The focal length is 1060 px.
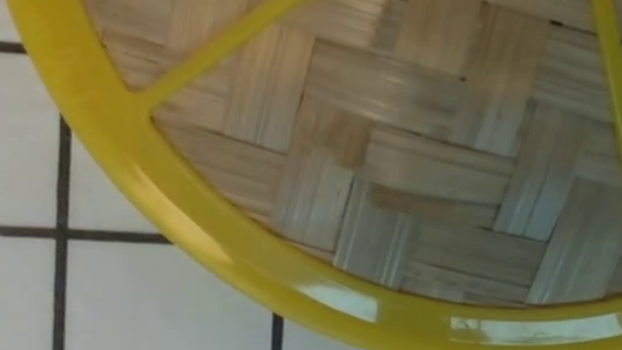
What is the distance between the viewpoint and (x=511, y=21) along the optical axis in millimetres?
197

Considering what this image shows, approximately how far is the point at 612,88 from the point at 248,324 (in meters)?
0.09

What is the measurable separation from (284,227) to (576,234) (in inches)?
2.29

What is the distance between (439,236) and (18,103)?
0.302 feet

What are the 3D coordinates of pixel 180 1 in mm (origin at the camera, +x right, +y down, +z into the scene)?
(-25, -33, 207)

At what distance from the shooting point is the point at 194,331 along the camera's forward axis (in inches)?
9.01

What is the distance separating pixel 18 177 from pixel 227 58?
5.5 centimetres

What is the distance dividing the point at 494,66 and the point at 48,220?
0.10 meters

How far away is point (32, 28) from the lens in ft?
0.69

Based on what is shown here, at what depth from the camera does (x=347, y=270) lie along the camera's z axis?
21.1 cm

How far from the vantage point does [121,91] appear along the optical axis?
211 mm

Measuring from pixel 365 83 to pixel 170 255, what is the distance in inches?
2.34

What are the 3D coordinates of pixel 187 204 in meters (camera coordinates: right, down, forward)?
(-0.024, 0.006, 0.212)

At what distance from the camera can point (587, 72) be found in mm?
199

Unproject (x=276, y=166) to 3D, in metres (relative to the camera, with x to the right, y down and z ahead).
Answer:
(-0.007, -0.002, 0.208)

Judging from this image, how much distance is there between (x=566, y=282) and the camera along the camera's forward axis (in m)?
0.21

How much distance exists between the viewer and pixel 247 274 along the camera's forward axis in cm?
21.3

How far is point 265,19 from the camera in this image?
20.3 cm
